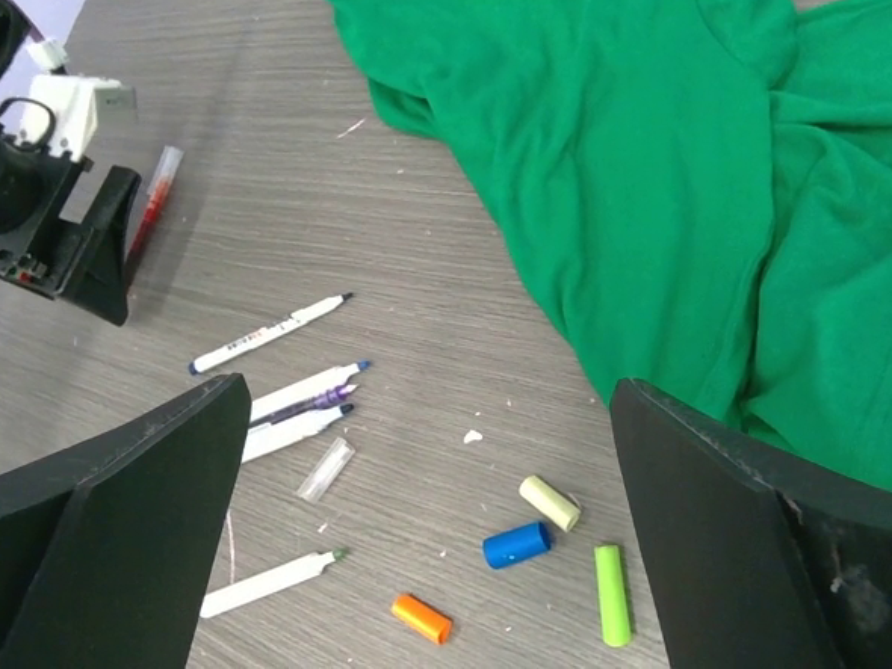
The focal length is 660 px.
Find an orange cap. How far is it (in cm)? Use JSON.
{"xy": [416, 615], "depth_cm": 33.0}
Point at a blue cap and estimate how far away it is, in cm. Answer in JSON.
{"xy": [519, 544], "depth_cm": 31.5}
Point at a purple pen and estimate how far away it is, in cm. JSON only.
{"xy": [331, 397], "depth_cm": 39.5}
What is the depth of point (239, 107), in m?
0.528
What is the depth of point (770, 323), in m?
0.261
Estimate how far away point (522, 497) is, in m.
0.334
